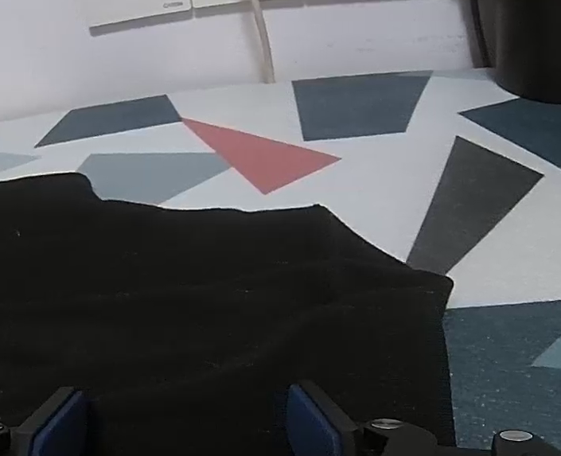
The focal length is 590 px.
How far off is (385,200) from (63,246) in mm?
135

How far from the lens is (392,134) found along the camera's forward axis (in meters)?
0.31

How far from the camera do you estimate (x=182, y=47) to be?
1.339 ft

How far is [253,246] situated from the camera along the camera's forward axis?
0.682 ft

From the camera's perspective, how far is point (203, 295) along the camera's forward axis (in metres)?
0.19

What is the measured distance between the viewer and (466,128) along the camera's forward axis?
1.024 ft

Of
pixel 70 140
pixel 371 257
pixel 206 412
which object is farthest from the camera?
pixel 70 140

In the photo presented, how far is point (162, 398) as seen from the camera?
145 mm

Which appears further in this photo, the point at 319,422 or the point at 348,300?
the point at 348,300

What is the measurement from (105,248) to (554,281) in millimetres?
165

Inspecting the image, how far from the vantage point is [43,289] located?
196 mm

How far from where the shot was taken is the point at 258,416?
139mm

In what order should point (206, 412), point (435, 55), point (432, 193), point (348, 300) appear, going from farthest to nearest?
point (435, 55)
point (432, 193)
point (348, 300)
point (206, 412)

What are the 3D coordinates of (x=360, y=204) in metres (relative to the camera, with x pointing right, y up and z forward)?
(0.035, 0.010, 0.256)

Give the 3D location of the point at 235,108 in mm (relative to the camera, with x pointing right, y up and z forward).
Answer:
(-27, 75, 371)

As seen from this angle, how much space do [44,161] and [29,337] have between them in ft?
0.63

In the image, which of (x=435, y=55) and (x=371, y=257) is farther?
(x=435, y=55)

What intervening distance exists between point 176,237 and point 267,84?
21.9 cm

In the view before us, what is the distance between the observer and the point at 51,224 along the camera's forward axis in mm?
232

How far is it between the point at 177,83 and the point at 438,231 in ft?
0.84

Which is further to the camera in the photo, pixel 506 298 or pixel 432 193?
pixel 432 193

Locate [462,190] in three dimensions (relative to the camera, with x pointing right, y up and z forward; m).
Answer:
(0.082, 0.017, 0.258)

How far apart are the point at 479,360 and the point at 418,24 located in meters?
0.30
